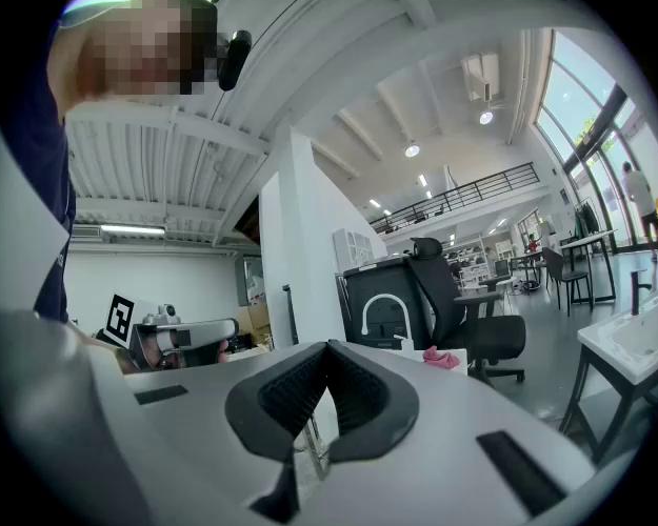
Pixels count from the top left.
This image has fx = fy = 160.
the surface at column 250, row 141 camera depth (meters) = 1.29
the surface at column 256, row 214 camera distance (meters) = 2.43
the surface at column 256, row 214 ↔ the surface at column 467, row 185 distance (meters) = 6.33
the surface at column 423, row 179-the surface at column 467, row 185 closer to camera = surface at column 467, row 185
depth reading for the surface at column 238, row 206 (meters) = 2.13
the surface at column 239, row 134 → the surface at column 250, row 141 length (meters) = 0.13
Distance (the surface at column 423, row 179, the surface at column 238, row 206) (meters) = 6.11
